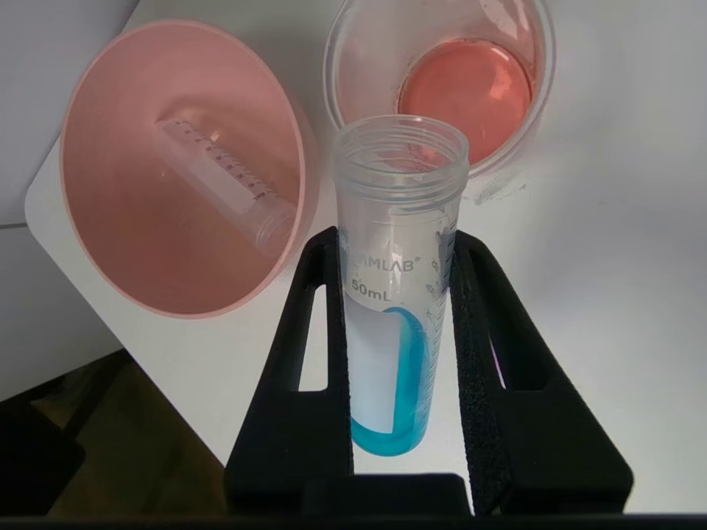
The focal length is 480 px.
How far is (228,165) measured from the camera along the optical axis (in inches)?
10.44

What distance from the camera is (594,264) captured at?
0.840ft

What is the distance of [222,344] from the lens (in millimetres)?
347

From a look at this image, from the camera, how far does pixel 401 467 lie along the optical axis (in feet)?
1.03

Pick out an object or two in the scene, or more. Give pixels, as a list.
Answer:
- empty clear tube (221, 177)

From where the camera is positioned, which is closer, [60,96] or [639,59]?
[639,59]

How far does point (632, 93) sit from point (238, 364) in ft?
0.97

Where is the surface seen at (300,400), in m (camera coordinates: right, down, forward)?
(-0.009, 0.022, 0.078)

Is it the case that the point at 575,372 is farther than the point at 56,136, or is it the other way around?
the point at 56,136

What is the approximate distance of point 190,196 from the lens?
0.31 meters

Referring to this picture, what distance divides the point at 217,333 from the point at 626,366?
10.40 inches

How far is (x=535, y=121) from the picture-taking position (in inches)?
9.96

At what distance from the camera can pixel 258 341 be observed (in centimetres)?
33.7

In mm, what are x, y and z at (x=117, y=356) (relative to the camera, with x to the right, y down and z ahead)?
(-658, 255, 1324)

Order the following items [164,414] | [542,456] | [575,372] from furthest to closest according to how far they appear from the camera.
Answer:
[164,414] > [575,372] > [542,456]

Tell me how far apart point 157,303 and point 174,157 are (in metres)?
0.09

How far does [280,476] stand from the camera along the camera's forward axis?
0.07 metres
